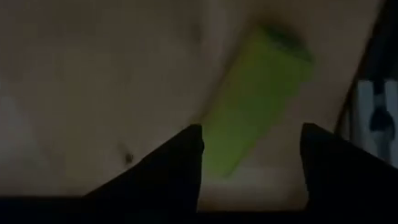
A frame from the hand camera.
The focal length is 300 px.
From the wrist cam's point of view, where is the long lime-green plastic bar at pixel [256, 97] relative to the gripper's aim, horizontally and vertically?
Approximately 0.1in right and 0.3in up.
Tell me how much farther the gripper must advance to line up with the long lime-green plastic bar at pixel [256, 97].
0.8in ahead.
